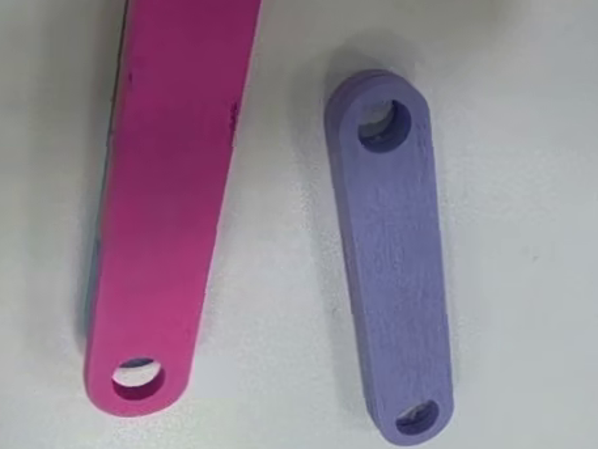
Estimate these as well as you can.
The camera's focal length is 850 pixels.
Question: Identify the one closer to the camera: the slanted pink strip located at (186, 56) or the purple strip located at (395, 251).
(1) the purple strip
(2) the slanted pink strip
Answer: (2) the slanted pink strip

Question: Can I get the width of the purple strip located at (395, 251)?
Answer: 2.0 centimeters

